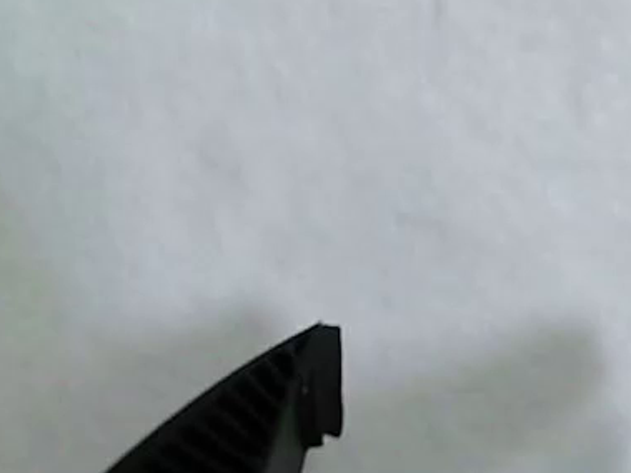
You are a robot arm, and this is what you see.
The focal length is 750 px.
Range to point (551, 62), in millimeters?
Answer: 144
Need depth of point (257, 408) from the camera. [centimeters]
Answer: 10.9
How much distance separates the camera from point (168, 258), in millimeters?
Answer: 156
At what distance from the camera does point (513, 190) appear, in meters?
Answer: 0.142
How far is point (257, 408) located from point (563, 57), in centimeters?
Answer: 8.9
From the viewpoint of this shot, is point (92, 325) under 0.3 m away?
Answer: yes
